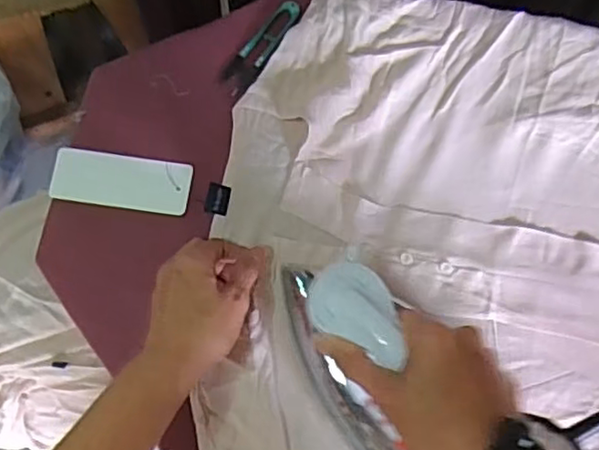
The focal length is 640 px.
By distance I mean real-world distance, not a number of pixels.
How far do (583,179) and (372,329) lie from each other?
0.268 meters

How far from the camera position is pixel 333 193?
0.551 metres

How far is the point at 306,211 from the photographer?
548 millimetres

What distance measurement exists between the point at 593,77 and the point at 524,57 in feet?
0.205

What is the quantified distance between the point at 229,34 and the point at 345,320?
302 mm

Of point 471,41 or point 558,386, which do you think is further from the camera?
point 471,41

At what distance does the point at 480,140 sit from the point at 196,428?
340 millimetres

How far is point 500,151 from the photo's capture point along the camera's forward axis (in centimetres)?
55.8

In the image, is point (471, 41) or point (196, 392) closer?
point (196, 392)

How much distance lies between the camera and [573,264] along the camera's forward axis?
0.538 m

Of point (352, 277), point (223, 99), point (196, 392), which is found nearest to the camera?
point (352, 277)

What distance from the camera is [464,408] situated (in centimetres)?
35.8

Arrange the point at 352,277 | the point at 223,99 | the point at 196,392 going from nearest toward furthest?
the point at 352,277 < the point at 196,392 < the point at 223,99

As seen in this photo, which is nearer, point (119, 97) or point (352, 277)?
point (352, 277)

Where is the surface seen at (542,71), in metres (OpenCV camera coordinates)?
(0.217, -0.137, 0.574)

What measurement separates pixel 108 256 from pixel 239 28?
235 millimetres

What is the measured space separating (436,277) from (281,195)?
0.147m

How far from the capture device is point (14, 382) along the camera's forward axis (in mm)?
757

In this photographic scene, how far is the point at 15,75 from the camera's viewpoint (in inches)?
46.29

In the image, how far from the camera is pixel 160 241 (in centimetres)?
54.1

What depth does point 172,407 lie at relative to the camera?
414mm

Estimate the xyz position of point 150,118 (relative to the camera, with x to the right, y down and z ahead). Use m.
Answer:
(-0.133, -0.095, 0.569)

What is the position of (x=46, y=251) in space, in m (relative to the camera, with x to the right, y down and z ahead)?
(-0.216, 0.023, 0.543)
